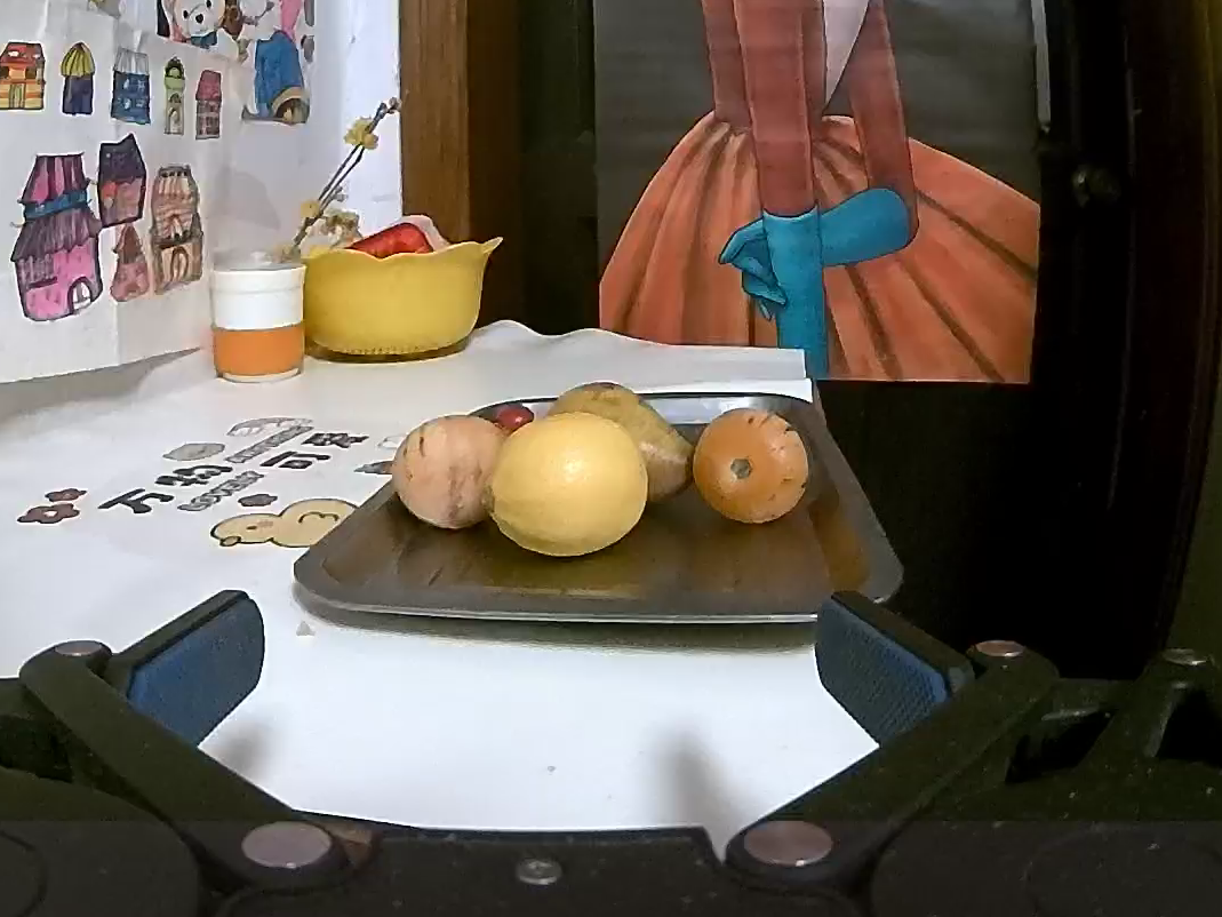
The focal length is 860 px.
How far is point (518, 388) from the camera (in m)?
0.650
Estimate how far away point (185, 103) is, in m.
0.645
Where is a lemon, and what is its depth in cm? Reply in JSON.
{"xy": [570, 484], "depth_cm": 30.8}
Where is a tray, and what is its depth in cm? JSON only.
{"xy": [685, 561], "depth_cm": 31.4}
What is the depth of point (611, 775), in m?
0.191
